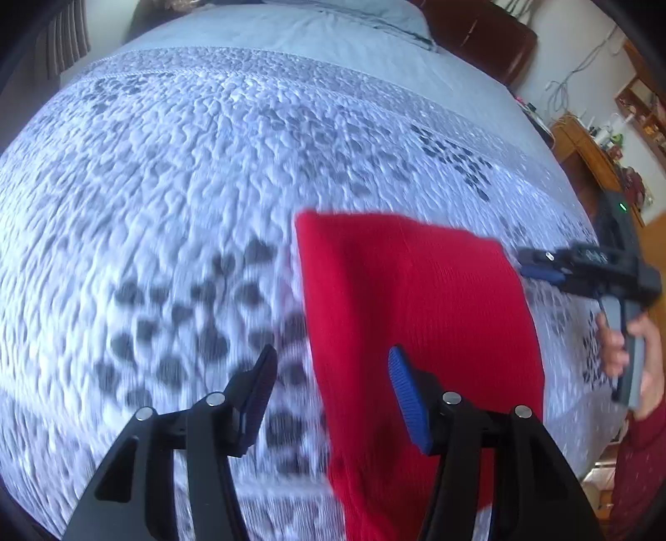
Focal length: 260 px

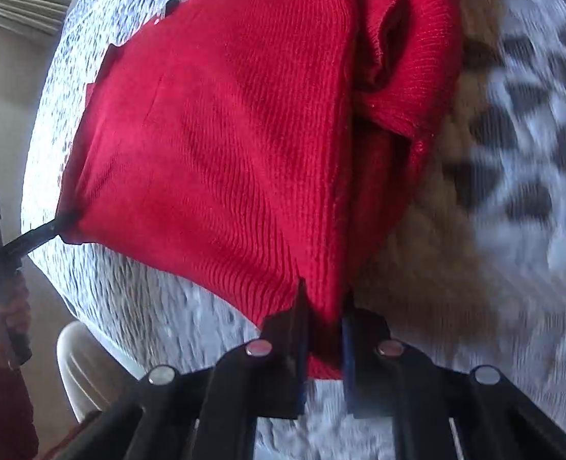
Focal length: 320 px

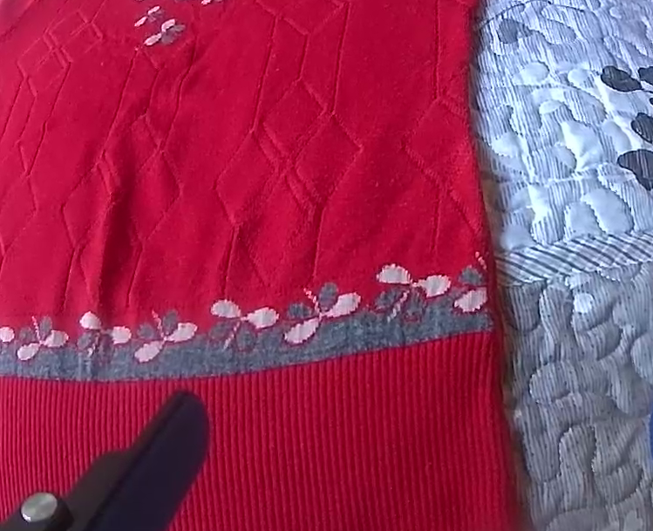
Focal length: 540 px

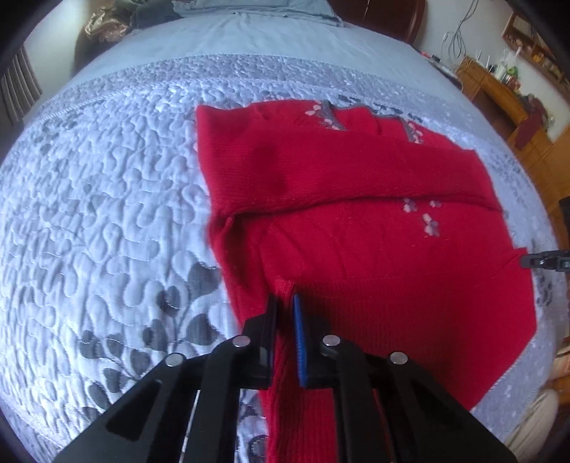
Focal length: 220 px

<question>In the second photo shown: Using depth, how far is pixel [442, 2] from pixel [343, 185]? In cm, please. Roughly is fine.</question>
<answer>9 centimetres.</answer>
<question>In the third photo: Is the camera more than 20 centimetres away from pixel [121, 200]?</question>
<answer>Yes.</answer>
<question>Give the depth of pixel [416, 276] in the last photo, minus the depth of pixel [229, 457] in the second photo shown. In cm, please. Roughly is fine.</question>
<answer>12 centimetres.</answer>
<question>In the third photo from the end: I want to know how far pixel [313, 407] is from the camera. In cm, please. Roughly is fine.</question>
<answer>17 centimetres.</answer>
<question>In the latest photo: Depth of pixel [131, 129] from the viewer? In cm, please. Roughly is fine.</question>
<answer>20 centimetres.</answer>
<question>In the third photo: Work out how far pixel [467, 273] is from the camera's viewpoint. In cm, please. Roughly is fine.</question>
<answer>23 centimetres.</answer>
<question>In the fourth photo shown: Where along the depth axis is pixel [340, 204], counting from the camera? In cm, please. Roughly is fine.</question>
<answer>19 centimetres.</answer>
